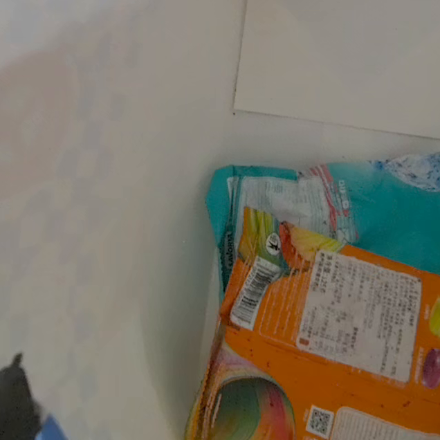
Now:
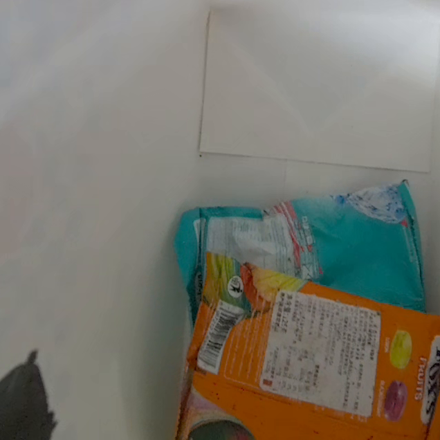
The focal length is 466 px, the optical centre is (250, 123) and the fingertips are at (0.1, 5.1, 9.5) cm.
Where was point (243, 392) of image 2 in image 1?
[278, 350]
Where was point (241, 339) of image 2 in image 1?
[278, 296]
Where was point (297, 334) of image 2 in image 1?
[335, 295]
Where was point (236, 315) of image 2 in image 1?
[273, 272]
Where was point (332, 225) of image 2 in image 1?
[369, 191]
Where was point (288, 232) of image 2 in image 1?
[324, 195]
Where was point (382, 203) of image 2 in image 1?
[422, 171]
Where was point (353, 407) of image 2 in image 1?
[390, 372]
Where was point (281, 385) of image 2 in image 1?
[318, 345]
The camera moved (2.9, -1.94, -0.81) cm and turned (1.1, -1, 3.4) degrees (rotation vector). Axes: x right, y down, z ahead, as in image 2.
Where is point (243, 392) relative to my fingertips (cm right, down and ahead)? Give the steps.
Same point in image 1: (278, 350)
Lens distortion: small
Corrected for the turn = (278, 350) rotated by (-1.1, 1, -3.4) degrees = (300, 359)
Shift in x = 300 - 243 = 57 px
Pixels from centre = 300 - 250 = 50 px
Depth = (focal length * move right - pixels from centre * move ahead) / shift = (466 * 2.9 - 50 * (-0.81)) / 57 = (1351.4 - (-40.5)) / 57 = 1391.9 / 57 = 24.4 cm
Right of the camera: about -0.4 cm
Down from the camera: about 13.2 cm
From the fingertips = (right, down, depth) - fingertips = (-0.4, 13.2, 24.4) - (0.1, 5.1, 9.5) = (-0.5, 8.1, 14.9) cm
Between the fingers? no
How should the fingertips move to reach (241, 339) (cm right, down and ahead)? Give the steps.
Same point in image 1: (278, 296)
Lens distortion: small
Corrected for the turn = (278, 296) rotated by (-1.1, 1, -3.4) degrees = (297, 304)
Shift in x = 297 - 241 = 56 px
Pixels from centre = 297 - 250 = 47 px
Depth = (focal length * move right - pixels from centre * move ahead) / shift = (466 * 2.9 - 47 * (-0.81)) / 56 = (1351.4 - (-38.07)) / 56 = 1389.47 / 56 = 24.8 cm
Right of the camera: about -0.5 cm
Down from the camera: about 10.7 cm
From the fingertips = (right, down, depth) - fingertips = (-0.5, 10.7, 24.8) - (0.1, 5.1, 9.5) = (-0.6, 5.6, 15.3) cm
Between the fingers? no
